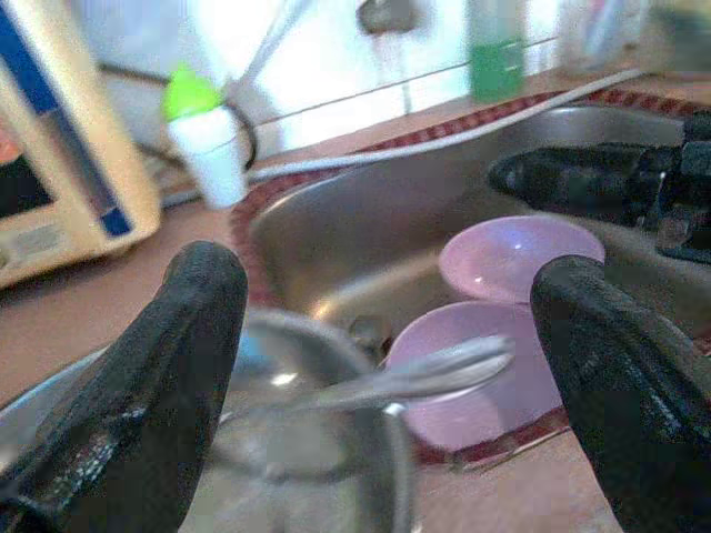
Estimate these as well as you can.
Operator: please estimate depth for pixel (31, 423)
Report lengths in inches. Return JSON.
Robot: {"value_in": 7.7}
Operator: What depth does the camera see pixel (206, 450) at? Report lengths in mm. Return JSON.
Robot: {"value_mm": 76}
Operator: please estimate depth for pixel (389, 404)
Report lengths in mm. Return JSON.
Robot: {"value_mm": 163}
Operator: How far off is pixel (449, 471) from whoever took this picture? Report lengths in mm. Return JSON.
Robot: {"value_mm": 163}
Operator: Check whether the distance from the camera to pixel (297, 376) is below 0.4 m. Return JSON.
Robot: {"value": true}
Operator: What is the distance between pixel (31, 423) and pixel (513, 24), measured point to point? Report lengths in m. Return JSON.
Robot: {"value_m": 0.532}
